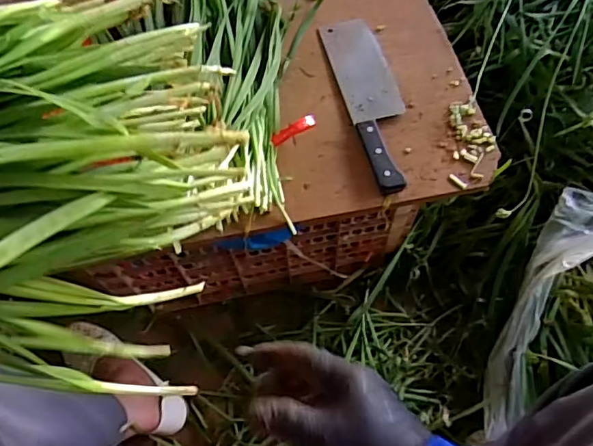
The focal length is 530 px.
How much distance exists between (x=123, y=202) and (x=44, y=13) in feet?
0.423

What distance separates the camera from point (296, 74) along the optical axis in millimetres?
673

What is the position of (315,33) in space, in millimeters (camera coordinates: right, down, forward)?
(26, -249, 700)

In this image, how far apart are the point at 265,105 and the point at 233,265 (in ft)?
0.835

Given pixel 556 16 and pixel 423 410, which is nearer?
pixel 423 410

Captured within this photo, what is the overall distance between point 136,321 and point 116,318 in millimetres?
32

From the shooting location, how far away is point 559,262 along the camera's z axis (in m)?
0.695

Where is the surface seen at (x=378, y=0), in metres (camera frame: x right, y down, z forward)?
(0.111, -0.303, 0.723)

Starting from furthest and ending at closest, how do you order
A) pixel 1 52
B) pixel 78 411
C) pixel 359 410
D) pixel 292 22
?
pixel 292 22 → pixel 78 411 → pixel 359 410 → pixel 1 52

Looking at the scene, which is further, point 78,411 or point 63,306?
point 78,411

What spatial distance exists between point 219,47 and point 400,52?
236 millimetres

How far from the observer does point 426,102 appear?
0.650 meters

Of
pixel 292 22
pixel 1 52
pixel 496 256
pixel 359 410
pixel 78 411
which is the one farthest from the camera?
pixel 496 256

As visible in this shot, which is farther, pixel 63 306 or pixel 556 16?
pixel 556 16

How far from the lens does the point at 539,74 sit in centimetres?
80.7

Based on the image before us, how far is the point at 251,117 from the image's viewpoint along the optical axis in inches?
22.88

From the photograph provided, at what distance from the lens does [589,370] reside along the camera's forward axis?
0.443 meters

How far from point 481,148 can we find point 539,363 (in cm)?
29.2

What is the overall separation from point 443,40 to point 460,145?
6.36 inches

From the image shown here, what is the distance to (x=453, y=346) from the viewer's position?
79.7cm

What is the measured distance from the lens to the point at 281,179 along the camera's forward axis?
60.7 centimetres

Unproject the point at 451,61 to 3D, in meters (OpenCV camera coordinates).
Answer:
(0.197, -0.205, 0.673)

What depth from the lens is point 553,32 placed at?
0.816 metres
